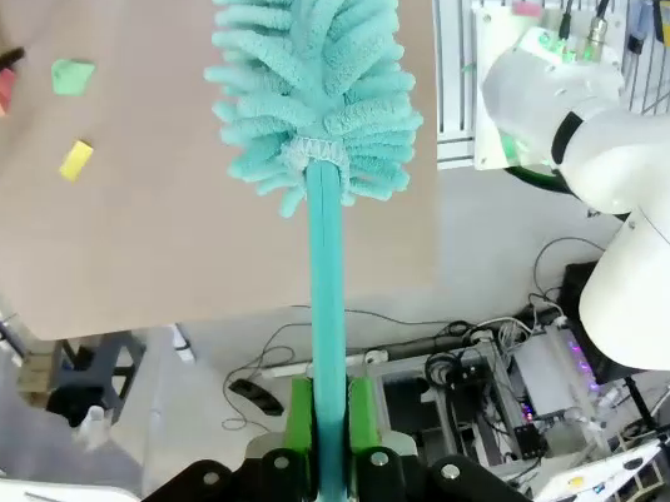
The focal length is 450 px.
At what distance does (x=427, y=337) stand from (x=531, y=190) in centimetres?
81.2

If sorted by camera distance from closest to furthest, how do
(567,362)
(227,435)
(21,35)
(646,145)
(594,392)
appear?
(646,145), (21,35), (594,392), (567,362), (227,435)

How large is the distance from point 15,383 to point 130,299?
2.07 metres

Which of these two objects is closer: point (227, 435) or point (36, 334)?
point (36, 334)

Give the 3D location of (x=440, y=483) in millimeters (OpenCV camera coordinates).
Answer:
(24, 53, 92)

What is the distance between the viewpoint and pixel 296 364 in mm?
2038

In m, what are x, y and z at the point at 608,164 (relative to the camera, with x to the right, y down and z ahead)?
(0.248, -0.081, 0.358)

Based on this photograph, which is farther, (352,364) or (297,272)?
(352,364)

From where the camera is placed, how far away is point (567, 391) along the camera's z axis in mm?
1766

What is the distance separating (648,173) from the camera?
30.7 centimetres

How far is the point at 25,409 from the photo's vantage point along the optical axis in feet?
6.39

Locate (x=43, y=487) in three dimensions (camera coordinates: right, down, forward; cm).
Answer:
(-82.7, 66.4, 97.3)

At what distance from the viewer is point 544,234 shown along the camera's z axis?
1.66 metres

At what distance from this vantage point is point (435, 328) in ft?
6.37

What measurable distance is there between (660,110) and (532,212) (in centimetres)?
100.4

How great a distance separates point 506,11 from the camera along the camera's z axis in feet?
1.62

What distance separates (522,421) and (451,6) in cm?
159.9

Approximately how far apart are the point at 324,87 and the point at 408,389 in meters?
1.90

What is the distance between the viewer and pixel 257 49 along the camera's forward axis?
0.13 metres

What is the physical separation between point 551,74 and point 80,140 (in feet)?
1.70

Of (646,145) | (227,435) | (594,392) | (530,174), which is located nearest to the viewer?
(646,145)

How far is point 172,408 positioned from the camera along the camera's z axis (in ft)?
7.31

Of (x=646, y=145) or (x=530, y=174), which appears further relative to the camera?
(x=530, y=174)
